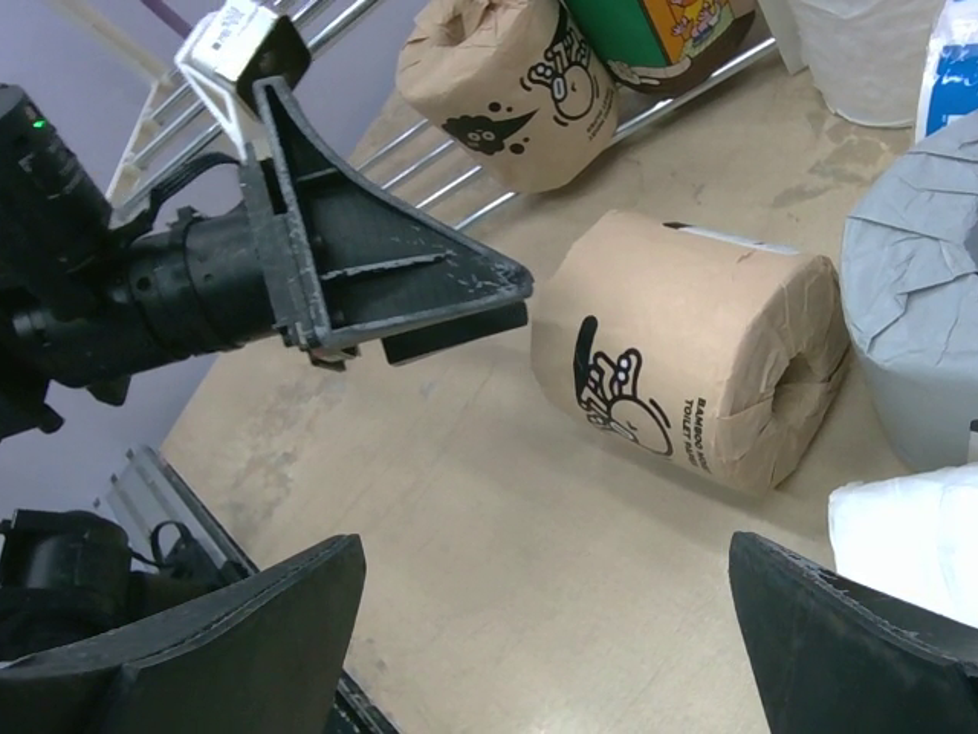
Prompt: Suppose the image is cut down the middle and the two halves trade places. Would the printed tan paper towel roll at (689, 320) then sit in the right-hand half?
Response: No.

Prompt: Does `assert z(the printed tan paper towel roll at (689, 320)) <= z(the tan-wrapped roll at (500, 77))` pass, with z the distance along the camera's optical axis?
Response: Yes.

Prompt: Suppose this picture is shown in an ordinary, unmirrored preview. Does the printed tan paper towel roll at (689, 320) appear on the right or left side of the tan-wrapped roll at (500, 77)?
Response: Right.

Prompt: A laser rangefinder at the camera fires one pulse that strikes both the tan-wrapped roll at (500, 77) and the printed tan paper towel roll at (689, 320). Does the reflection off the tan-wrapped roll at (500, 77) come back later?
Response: Yes.

